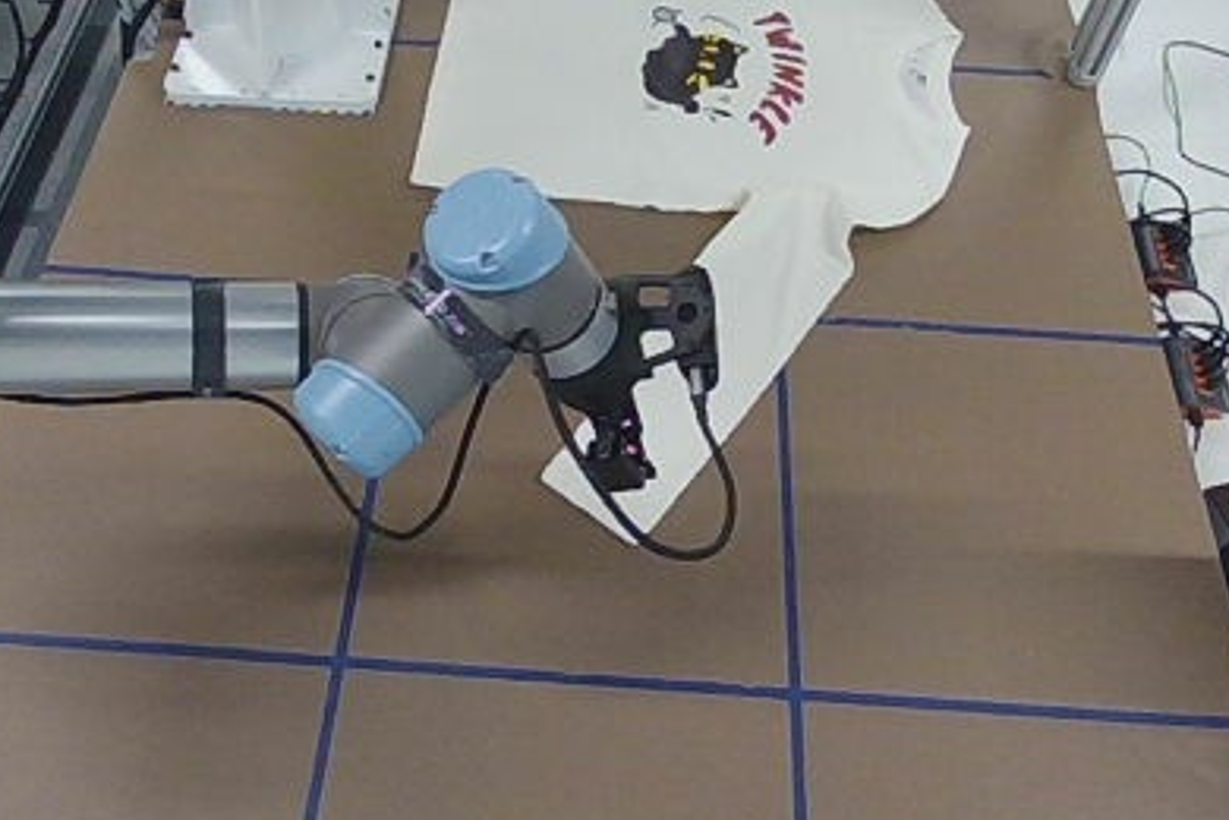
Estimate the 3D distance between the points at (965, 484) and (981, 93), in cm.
55.9
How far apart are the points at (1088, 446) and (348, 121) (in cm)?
89.6
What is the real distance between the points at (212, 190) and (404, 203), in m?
0.224
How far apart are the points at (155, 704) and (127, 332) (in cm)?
41.7
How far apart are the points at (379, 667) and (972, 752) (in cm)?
51.1
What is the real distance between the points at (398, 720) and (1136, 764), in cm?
62.1
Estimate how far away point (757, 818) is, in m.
0.951
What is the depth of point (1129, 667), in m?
1.024
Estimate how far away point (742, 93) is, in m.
1.427
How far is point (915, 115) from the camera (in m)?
1.408
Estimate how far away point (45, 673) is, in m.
1.016
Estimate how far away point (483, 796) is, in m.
0.958
